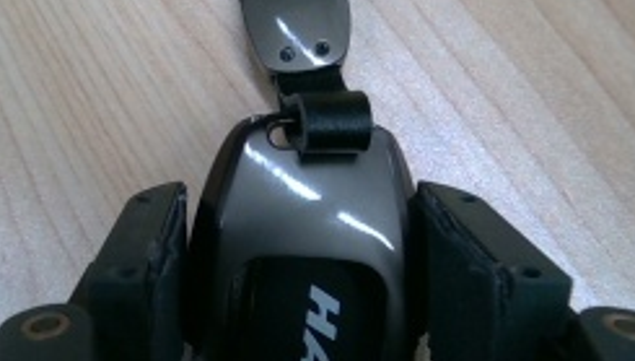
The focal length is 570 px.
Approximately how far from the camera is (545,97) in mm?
118

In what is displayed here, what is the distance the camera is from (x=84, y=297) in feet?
0.222

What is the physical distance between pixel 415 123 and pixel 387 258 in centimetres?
4.3

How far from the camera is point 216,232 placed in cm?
8.1

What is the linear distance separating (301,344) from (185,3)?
0.077m

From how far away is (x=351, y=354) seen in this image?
0.080m

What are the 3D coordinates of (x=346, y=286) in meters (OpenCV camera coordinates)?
(0.004, 0.015, 0.080)

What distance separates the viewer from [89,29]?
0.385 feet

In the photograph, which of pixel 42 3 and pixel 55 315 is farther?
pixel 42 3

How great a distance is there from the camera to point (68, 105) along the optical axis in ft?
0.378

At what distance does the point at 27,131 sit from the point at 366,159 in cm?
7.5

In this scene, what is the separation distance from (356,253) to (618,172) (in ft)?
0.213

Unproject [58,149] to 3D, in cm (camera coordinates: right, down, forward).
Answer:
(-5.5, -0.7, 11.4)

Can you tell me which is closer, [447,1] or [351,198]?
[351,198]

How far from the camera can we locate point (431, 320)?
0.088 metres

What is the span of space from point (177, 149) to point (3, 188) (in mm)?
38

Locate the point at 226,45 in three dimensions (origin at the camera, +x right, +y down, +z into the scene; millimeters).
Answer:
(-19, -28, 118)

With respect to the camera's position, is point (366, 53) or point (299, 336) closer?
point (299, 336)

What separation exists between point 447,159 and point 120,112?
0.068 metres

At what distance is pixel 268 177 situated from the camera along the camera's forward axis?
82 mm

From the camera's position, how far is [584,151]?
0.384 feet
